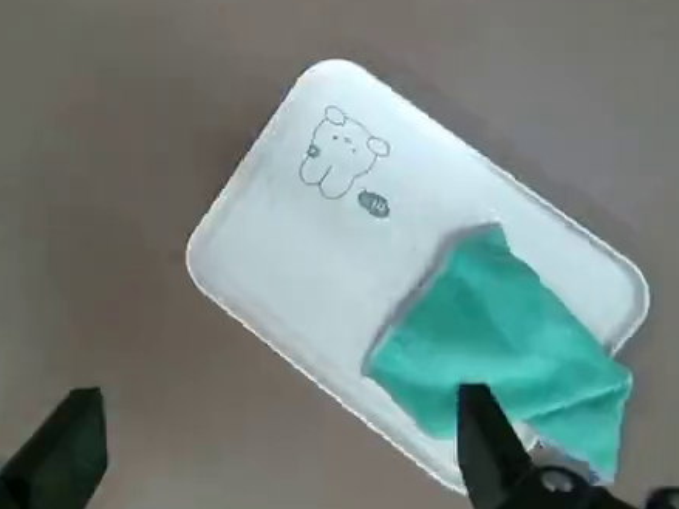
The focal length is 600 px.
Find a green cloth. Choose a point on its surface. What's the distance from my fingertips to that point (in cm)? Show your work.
Where the fingertips would meet: at (286, 389), depth ≈ 15.6 cm
Green cloth: at (487, 324), depth ≈ 41.6 cm
Ahead = object depth - fingertip depth = 41.6 - 15.6 = 26.0 cm
Right of the fingertips ≈ 12.6 cm
Down from the fingertips ≈ 4.7 cm
Straight-line distance = √(ahead² + right² + down²) = √(26.0² + 12.6² + 4.7²) = 29.3 cm
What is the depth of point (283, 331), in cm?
48.2
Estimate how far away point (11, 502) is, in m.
0.101
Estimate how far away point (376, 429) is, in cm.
46.8
